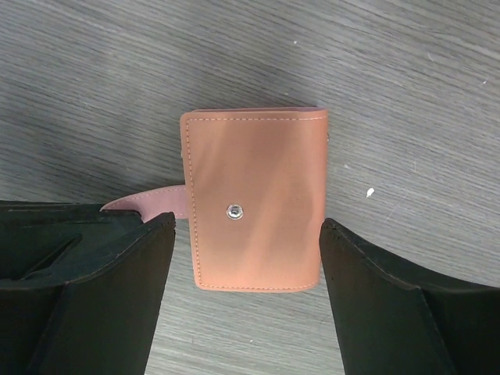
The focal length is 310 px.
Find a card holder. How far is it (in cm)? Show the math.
Position in the image: (254, 193)
Edge pixels: (131, 196), (324, 201)
Apparent span = sqrt((324 - 131)^2 + (201 - 196)^2) = 193 px
Actual span: about 10.7 cm
Distance = focal length * actual span / apparent span = 310 * 10.7 / 193 = 17.2 cm
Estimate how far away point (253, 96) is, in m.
0.164
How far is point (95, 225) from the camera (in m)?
0.152
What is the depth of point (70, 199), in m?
0.181
